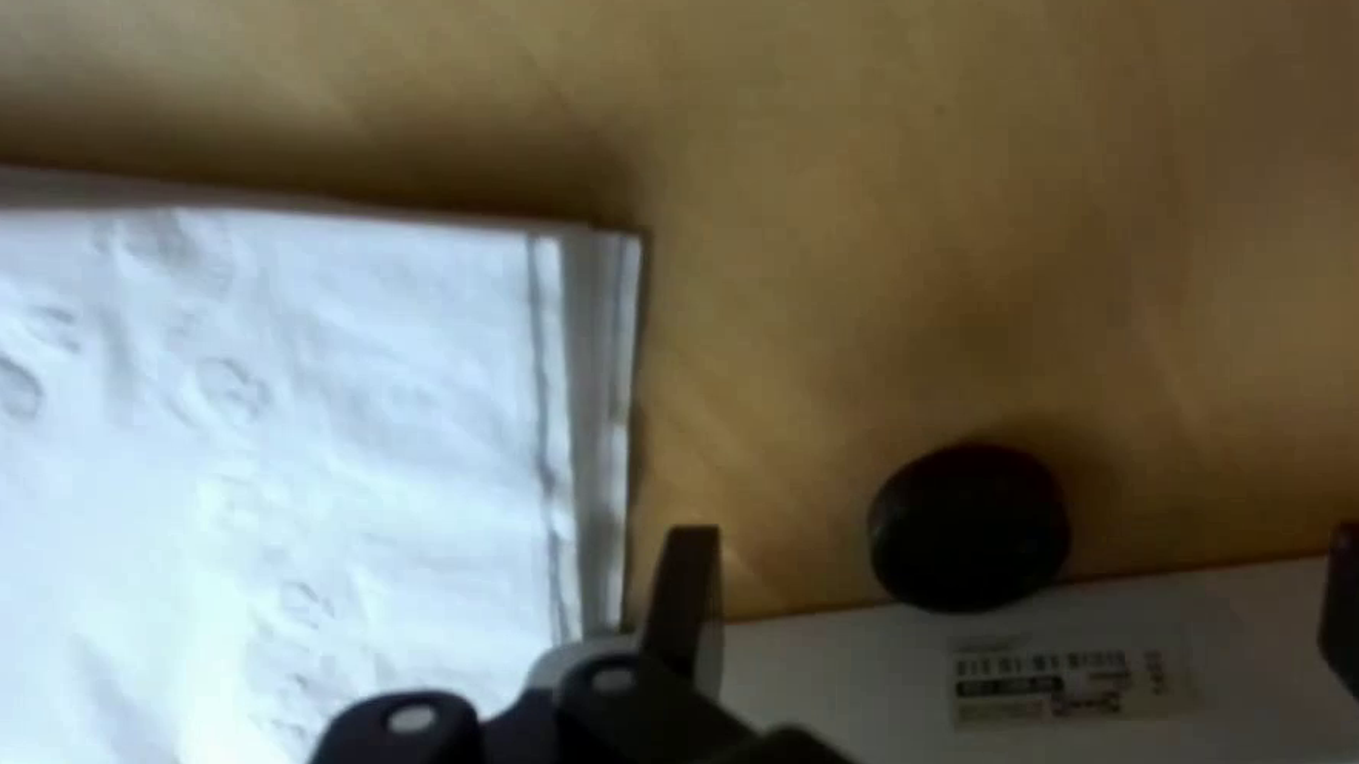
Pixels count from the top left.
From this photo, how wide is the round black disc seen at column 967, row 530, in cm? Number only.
3.0
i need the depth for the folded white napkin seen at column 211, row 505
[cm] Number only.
16.1
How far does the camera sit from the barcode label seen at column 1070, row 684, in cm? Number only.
17.5
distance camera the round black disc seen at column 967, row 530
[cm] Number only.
16.6
